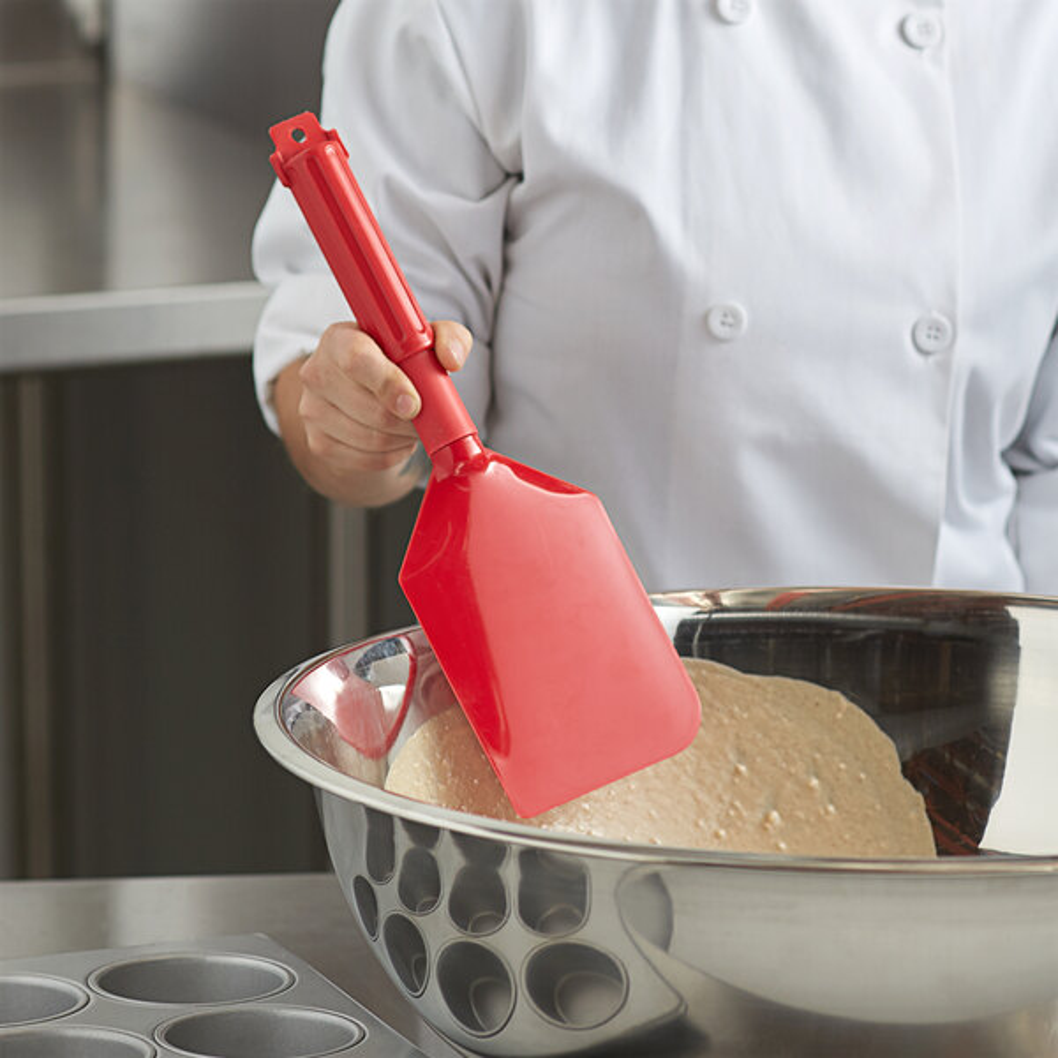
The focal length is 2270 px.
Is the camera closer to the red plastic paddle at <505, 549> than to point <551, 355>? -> Yes
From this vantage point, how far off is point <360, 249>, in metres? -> I'd estimate 1.022 m.
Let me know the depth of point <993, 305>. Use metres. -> I'd estimate 1.362 m.
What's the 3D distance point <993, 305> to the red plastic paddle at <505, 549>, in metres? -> ~0.456 m
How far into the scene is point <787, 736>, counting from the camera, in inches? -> 43.2 in or so.
